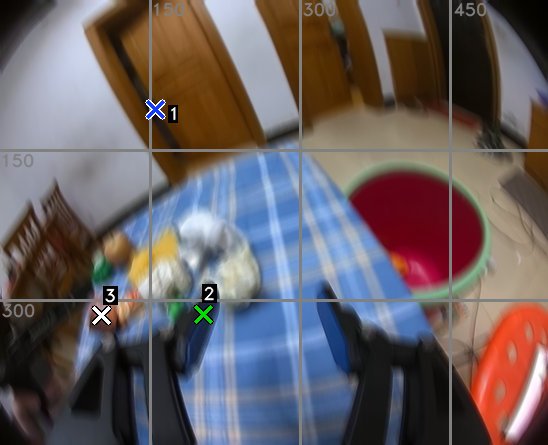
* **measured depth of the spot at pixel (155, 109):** 1.806 m.
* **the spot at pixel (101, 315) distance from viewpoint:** 0.219 m.
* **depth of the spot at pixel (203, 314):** 0.091 m.
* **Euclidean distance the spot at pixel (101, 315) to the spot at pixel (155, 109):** 2.421 m.
